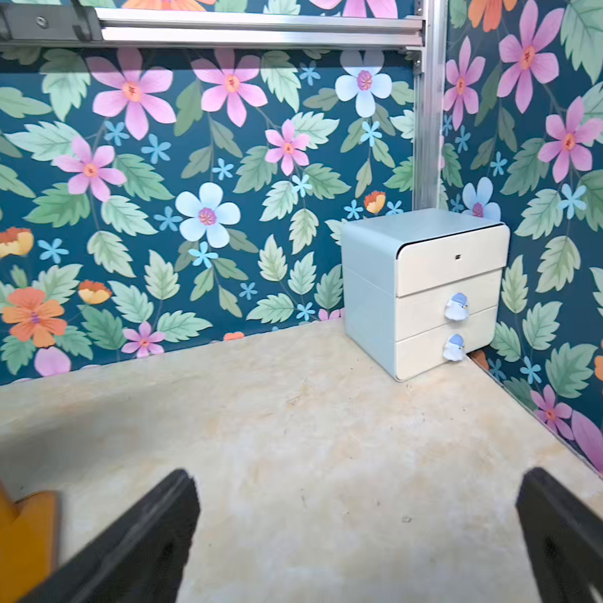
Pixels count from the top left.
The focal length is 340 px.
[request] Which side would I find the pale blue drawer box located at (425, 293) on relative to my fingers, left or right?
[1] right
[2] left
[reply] 1
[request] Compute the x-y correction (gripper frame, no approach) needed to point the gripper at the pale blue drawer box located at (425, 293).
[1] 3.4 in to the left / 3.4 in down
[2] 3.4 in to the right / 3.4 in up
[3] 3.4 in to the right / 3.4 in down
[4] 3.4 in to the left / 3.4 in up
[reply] 3
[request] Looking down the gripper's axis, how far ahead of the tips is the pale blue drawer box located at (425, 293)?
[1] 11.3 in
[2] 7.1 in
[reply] 1
